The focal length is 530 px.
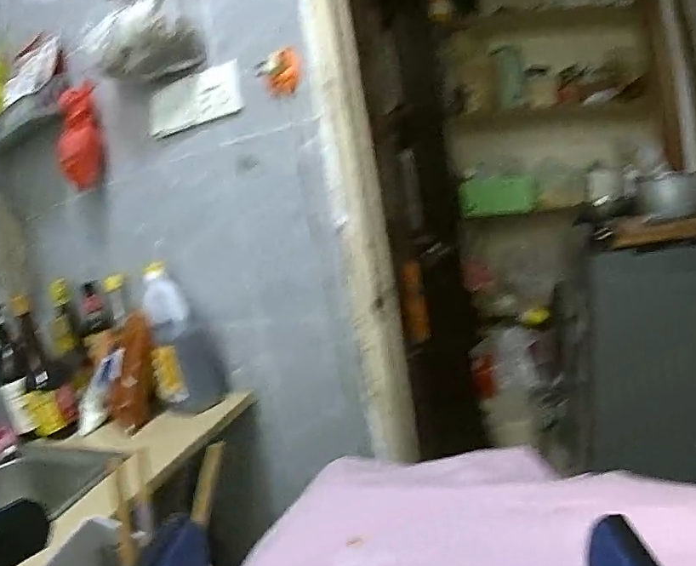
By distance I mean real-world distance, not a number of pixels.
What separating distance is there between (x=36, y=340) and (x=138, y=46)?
1.729 ft

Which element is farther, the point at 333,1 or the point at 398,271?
the point at 398,271

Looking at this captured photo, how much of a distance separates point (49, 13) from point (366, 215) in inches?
32.61

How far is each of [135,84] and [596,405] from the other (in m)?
1.115

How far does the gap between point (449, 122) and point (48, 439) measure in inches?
66.87

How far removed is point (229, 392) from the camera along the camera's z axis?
0.894 meters

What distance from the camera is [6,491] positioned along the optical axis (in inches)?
29.79

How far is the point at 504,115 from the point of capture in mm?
1836

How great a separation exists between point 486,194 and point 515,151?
275mm

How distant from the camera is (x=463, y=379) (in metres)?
1.562

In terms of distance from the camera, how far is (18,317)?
0.802m

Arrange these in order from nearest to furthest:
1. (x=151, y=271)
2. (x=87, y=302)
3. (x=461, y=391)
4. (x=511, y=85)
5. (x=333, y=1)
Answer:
1. (x=333, y=1)
2. (x=151, y=271)
3. (x=87, y=302)
4. (x=461, y=391)
5. (x=511, y=85)

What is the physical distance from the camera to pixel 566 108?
5.705ft

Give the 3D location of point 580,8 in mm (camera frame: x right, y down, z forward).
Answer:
(809, -1053, 1610)

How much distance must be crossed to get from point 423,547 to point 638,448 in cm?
85.4

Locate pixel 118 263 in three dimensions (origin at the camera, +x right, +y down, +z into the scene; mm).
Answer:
(-432, -51, 928)

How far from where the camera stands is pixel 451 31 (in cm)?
183.8

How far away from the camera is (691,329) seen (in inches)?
36.59

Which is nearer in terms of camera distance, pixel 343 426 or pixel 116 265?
pixel 343 426

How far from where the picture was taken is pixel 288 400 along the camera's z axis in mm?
865

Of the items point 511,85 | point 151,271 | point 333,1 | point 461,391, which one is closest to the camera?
point 333,1

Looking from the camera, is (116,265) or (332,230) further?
(116,265)

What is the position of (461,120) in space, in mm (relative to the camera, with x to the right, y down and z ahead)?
(419, -635, 1919)
